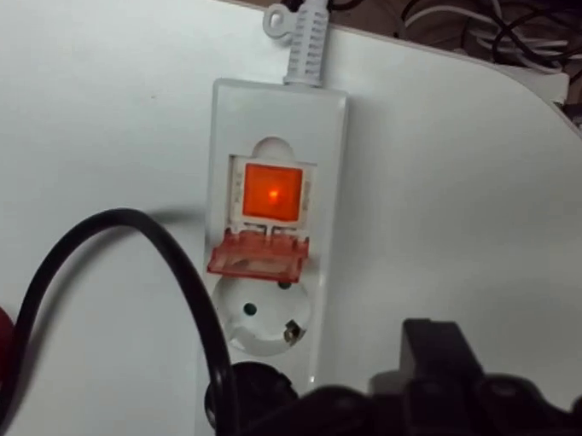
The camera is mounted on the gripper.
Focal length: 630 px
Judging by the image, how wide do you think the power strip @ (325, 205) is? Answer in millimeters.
47 mm
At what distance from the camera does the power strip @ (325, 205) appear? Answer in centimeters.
23.1 cm
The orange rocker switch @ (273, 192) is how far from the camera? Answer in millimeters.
231 mm
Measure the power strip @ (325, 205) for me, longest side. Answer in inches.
4.2 in
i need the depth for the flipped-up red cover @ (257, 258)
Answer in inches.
8.8 in
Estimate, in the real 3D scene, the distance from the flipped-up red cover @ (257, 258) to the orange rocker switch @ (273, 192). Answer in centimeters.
2.7 cm
